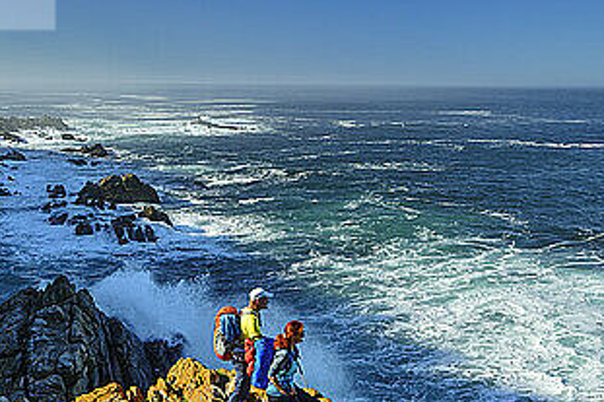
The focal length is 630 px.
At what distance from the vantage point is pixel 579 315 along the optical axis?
902 inches

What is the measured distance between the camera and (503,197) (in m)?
47.9

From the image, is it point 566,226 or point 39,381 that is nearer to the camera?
point 39,381

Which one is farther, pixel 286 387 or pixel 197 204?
pixel 197 204

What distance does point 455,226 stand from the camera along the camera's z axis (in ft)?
128

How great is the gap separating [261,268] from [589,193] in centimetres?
2970

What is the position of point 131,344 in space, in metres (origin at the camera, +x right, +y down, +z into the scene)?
(-5.41, 4.61, 20.02)

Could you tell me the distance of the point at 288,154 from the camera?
256ft

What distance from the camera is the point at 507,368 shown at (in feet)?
62.5

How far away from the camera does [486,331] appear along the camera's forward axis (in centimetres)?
2199

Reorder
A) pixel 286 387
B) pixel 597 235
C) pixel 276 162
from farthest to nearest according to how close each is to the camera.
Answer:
pixel 276 162
pixel 597 235
pixel 286 387

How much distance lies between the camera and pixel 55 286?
764 inches

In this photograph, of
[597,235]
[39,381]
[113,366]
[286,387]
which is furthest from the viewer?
[597,235]

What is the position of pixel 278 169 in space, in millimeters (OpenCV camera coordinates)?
(-2250, -2996, 65279)

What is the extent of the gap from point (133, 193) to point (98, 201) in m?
2.53

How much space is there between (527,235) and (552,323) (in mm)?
14682

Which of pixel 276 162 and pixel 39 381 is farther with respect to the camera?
pixel 276 162

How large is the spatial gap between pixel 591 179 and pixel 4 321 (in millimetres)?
49892

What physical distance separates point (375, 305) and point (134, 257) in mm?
15085

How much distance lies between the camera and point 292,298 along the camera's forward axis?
27.2m

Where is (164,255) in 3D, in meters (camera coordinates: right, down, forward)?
(-7.50, 3.07, 34.97)

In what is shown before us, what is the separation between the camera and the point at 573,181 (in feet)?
176

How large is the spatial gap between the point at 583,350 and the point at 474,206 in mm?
25647
